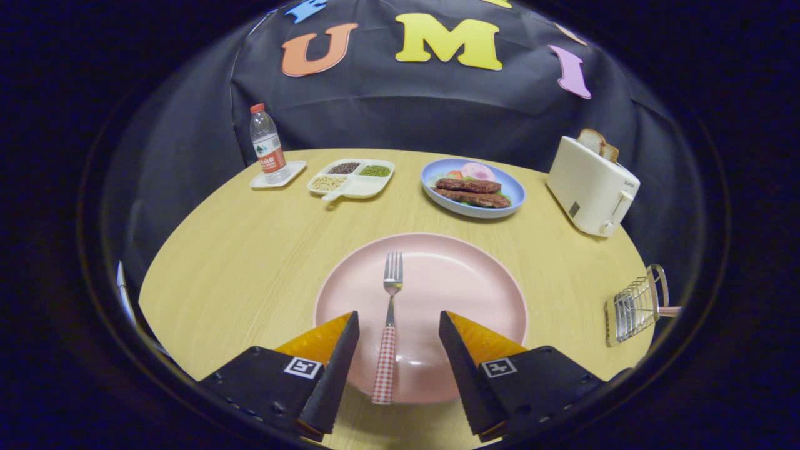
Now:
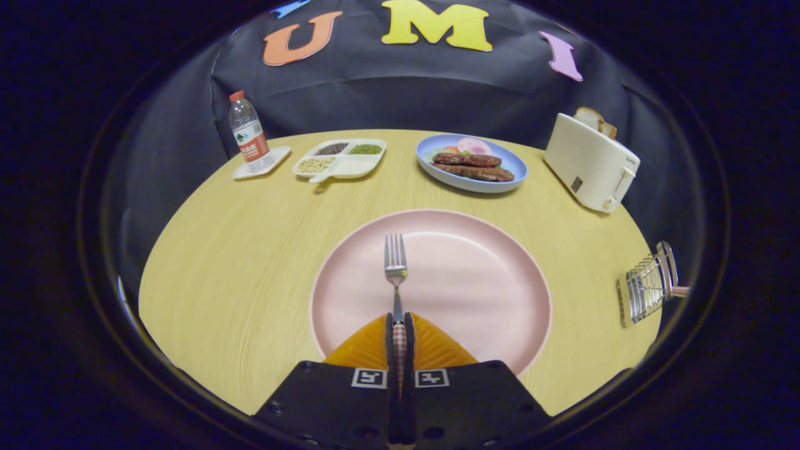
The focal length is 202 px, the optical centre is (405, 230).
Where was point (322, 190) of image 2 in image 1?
[333, 208]
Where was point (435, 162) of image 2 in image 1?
[437, 188]
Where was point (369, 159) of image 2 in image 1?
[378, 181]
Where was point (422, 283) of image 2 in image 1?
[414, 297]
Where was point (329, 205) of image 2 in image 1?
[339, 223]
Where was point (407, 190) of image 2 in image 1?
[410, 213]
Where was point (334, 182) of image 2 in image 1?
[344, 200]
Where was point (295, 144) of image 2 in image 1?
[311, 158]
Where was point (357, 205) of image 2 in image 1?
[363, 225]
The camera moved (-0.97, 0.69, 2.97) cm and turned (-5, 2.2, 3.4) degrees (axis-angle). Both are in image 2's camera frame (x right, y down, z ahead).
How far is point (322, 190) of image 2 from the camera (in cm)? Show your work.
Match in image 1: (333, 208)
Lens distortion: too large to triangulate
Estimated depth: about 28.4 cm
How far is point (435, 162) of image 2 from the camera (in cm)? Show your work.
Match in image 1: (437, 188)
Lens distortion: too large to triangulate
Estimated depth: about 30.4 cm
